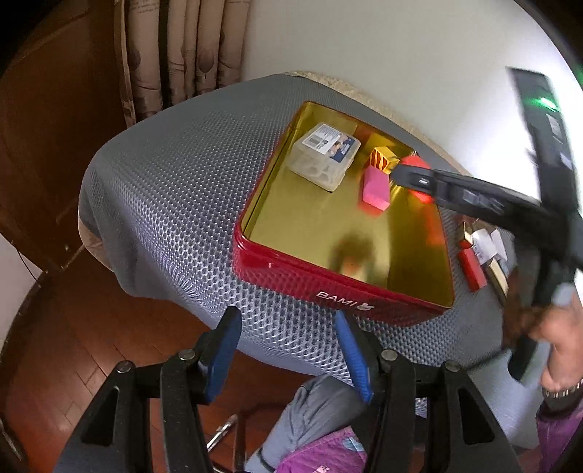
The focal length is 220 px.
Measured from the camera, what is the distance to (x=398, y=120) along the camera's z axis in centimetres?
44.6

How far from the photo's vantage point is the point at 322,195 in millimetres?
243

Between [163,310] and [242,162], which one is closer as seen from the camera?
[242,162]

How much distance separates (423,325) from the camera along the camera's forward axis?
0.632 feet

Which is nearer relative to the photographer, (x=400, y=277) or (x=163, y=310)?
(x=400, y=277)

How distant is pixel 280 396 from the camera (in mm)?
614

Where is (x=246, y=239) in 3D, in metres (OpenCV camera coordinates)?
(-0.025, -0.006, 0.132)

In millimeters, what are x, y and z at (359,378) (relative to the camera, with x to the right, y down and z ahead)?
(28, 50, 73)

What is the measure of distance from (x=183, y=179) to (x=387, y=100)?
0.564m

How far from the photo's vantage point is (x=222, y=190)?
0.716ft

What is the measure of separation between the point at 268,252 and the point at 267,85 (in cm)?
43.5

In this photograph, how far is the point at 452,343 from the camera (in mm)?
189

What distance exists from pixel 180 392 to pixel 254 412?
709mm

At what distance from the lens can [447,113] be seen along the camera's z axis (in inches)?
15.30

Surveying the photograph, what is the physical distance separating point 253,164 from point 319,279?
0.551 ft

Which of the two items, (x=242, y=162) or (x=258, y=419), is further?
(x=258, y=419)

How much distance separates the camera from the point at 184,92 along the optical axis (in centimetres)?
52.3
